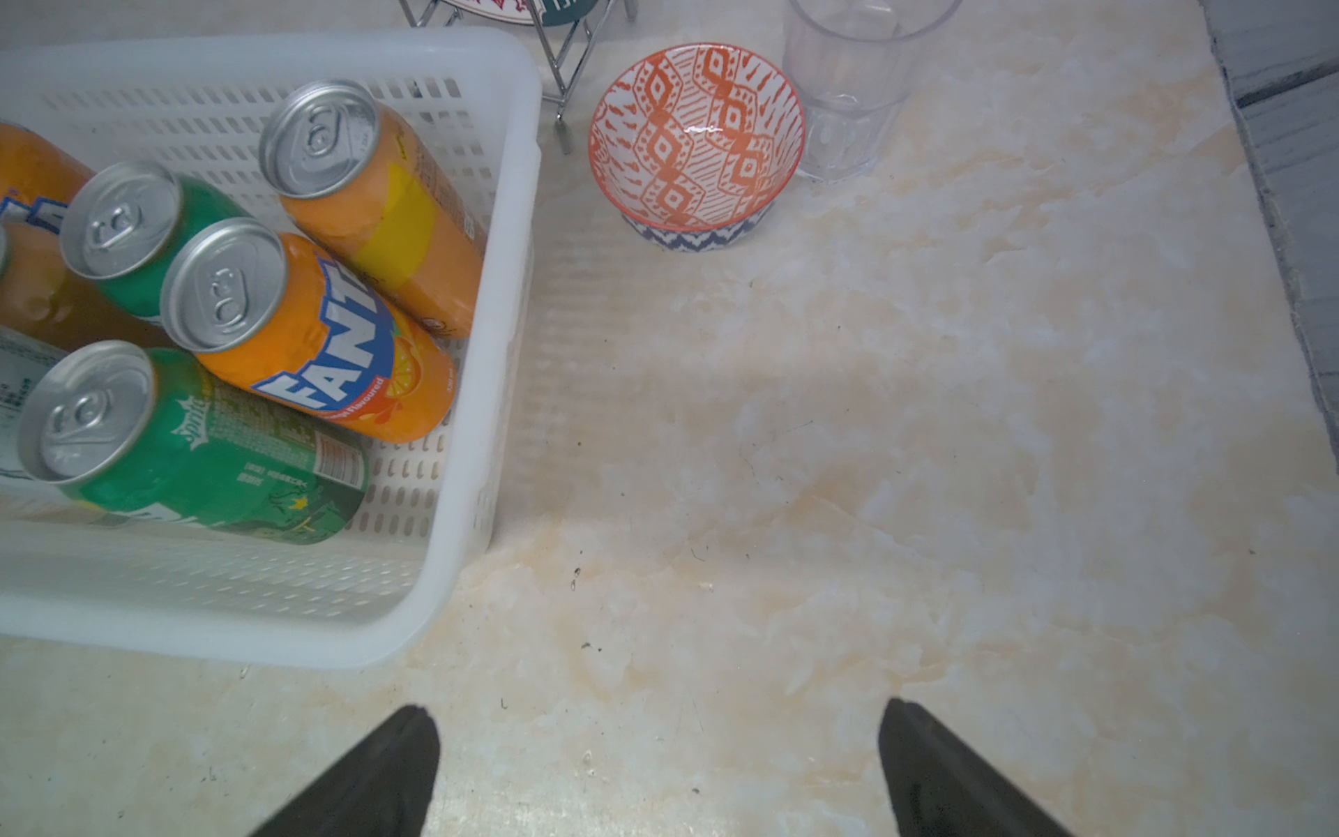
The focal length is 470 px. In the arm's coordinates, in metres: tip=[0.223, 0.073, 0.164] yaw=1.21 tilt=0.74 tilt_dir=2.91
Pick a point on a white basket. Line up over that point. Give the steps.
White basket: at (160, 588)
Going straight down, the gripper lands at: (696, 627)
Gap right in the image: about -0.209 m
Gap up in the image: about 0.017 m
Image right, in the arm's axes = (cos(yaw), sin(yaw)) = (cos(1.21), sin(1.21)) = (0.353, 0.936)
Image up, in the arm's axes = (-sin(yaw), cos(yaw)) = (-0.936, 0.353)
Move = gap right * image right + gap up * image up = -0.209 * (0.353, 0.936) + 0.017 * (-0.936, 0.353) = (-0.090, -0.190) m
New position = tip + move = (0.223, 0.073) + (-0.090, -0.190) = (0.133, -0.117) m
Distance to move = sqrt((-0.090)^2 + (-0.190)^2) = 0.210 m
Lined up to begin with (within 0.02 m)? 0.210 >= 0.02, so no
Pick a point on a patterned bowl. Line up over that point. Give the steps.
Patterned bowl: at (699, 120)
Going straight down, the gripper lands at: (696, 627)
Gap right in the image: about 0.005 m
Gap up in the image: about 0.278 m
Image right, in the arm's axes = (cos(yaw), sin(yaw)) = (cos(1.21), sin(1.21)) = (0.353, 0.936)
Image up, in the arm's axes = (-sin(yaw), cos(yaw)) = (-0.936, 0.353)
Move = gap right * image right + gap up * image up = 0.005 * (0.353, 0.936) + 0.278 * (-0.936, 0.353) = (-0.258, 0.103) m
New position = tip + move = (0.223, 0.073) + (-0.258, 0.103) = (-0.035, 0.176) m
Distance to move = sqrt((-0.258)^2 + 0.103^2) = 0.278 m
Lined up to begin with (within 0.02 m)? 0.278 >= 0.02, so no
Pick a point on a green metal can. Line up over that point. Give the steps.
Green metal can: at (137, 210)
Going straight down, the gripper lands at: (696, 627)
Gap right in the image: about -0.221 m
Gap up in the image: about 0.155 m
Image right, in the arm's axes = (cos(yaw), sin(yaw)) = (cos(1.21), sin(1.21)) = (0.353, 0.936)
Image up, in the arm's axes = (-sin(yaw), cos(yaw)) = (-0.936, 0.353)
Move = gap right * image right + gap up * image up = -0.221 * (0.353, 0.936) + 0.155 * (-0.936, 0.353) = (-0.223, -0.152) m
New position = tip + move = (0.223, 0.073) + (-0.223, -0.152) = (0.000, -0.079) m
Distance to move = sqrt((-0.223)^2 + (-0.152)^2) = 0.270 m
Lined up to begin with (within 0.02 m)? 0.270 >= 0.02, so no
